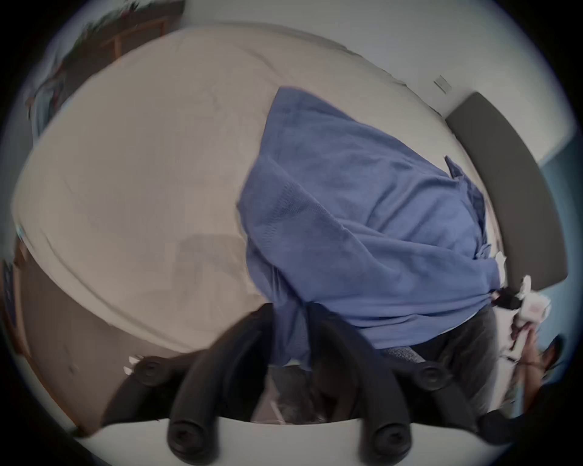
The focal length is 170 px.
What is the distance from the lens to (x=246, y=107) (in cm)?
18.1

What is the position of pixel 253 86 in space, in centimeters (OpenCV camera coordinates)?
(-5.7, -21.7, 18.9)

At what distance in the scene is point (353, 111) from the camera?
243 mm

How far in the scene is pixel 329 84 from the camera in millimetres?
261

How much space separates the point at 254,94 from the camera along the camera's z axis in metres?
0.19

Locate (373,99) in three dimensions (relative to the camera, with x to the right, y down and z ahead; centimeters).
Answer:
(20.1, -33.2, 31.1)

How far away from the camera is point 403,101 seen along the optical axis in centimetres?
44.7

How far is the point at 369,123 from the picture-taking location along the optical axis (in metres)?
0.25

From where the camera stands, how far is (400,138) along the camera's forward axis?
27.2cm

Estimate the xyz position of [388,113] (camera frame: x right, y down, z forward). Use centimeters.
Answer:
(23.1, -28.8, 30.6)

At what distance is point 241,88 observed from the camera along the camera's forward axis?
18.2 centimetres

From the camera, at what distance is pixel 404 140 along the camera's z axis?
0.917 feet
